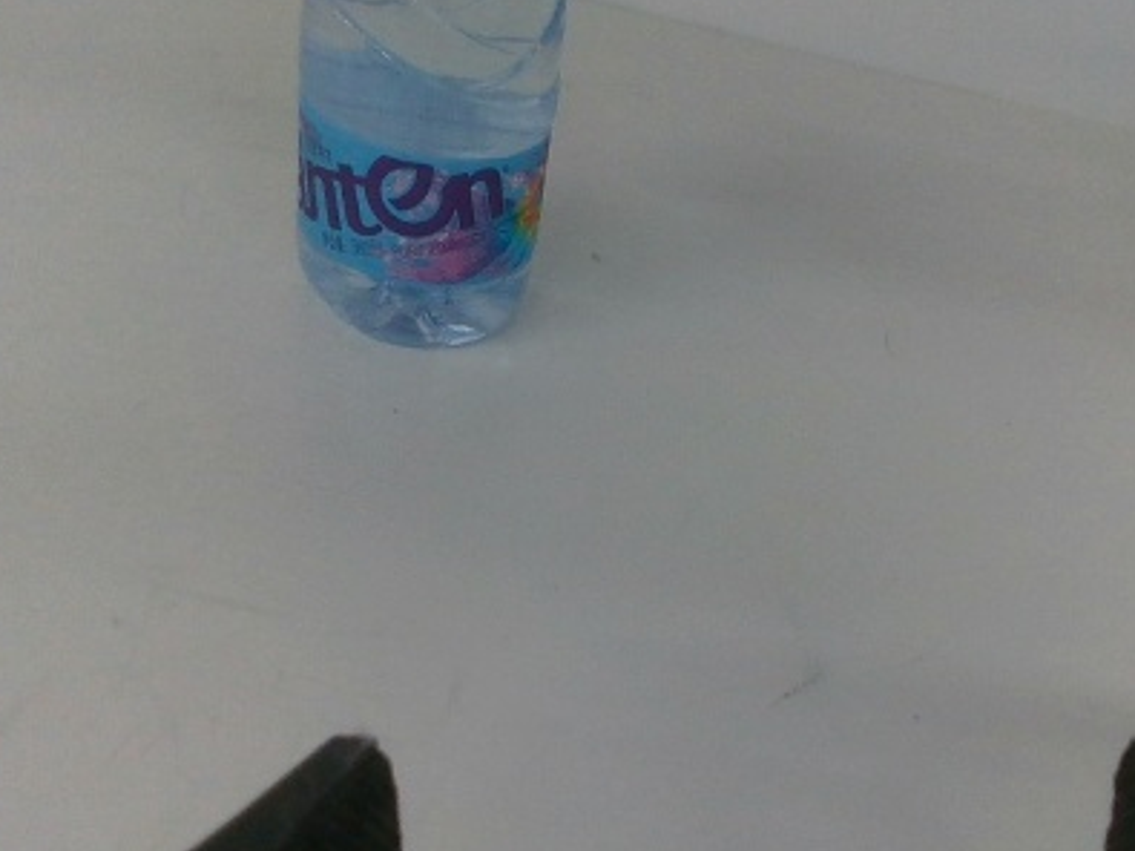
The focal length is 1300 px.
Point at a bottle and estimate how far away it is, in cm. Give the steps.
Pixel: (435, 33)
Endpoints: (299, 148), (543, 155)
Size in the image = √((543 - 299)² + (155 - 148)²) = 244 px
Real size ≈ 6.3 cm
Distance = focal length × real size / size in the image = 1300 × 6.3 / 244 = 33.6 cm
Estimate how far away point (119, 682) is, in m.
0.266
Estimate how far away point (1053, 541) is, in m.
0.368
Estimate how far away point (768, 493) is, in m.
0.356
